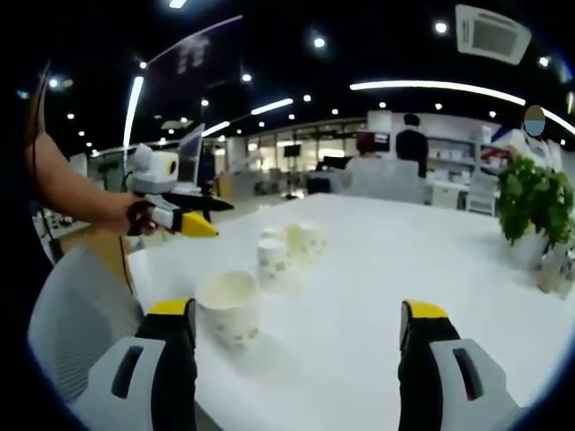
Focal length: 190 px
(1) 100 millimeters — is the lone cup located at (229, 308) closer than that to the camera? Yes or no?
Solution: no
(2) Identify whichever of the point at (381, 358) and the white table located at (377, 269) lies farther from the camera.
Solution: The more distant is the white table located at (377, 269).
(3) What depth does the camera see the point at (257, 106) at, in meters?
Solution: About 4.714 meters from the camera.
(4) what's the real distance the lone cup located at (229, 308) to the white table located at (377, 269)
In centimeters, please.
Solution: I get 32.5 centimeters.
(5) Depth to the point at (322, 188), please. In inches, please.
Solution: The camera is 182.1 inches from the point at (322, 188).
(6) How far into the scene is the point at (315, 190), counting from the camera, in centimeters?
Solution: I'd estimate 479.4 centimeters.
